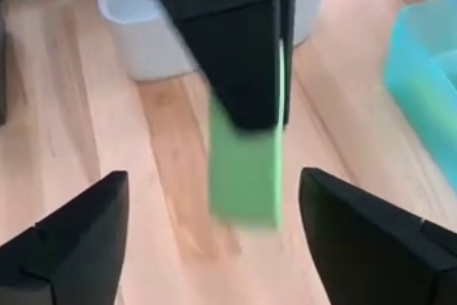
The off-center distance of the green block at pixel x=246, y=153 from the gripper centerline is 0.8 cm to the right.
